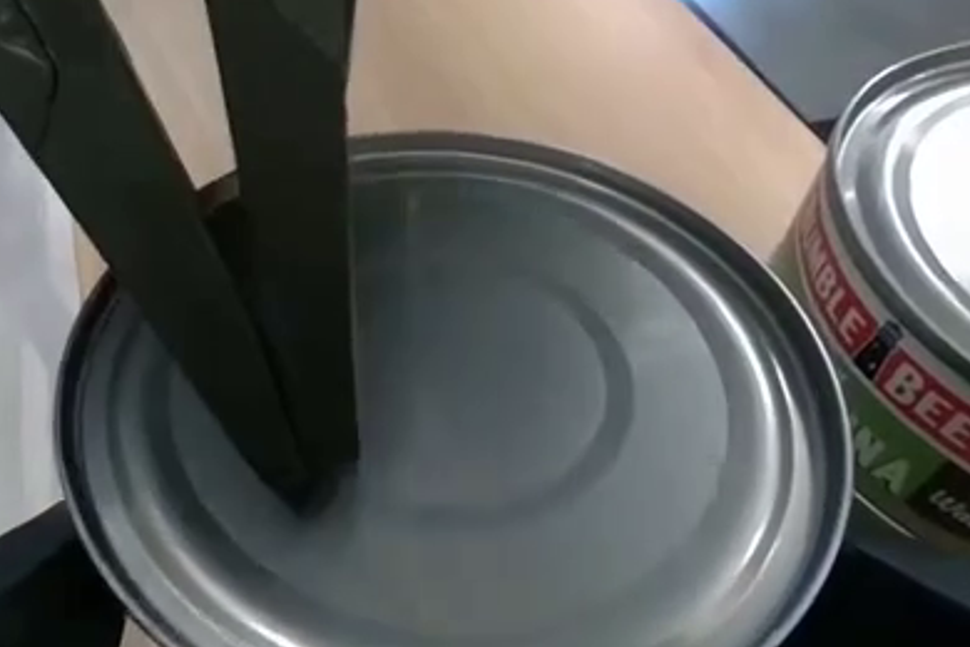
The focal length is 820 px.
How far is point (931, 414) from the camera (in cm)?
10.2
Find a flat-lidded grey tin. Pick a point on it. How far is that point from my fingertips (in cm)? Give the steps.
Where the fingertips would meet: pixel (458, 531), depth ≈ 10.9 cm
Flat-lidded grey tin: pixel (458, 640), depth ≈ 7.7 cm
Ahead = object depth - fingertip depth = 7.7 - 10.9 = -3.2 cm
Right of the fingertips ≈ -0.3 cm
Down from the fingertips ≈ 0.5 cm
Total distance = √(ahead² + right² + down²) = √((-3.2)² + (-0.3)² + 0.5²) = 3.3 cm
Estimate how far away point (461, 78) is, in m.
0.236
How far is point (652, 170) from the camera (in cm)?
21.1
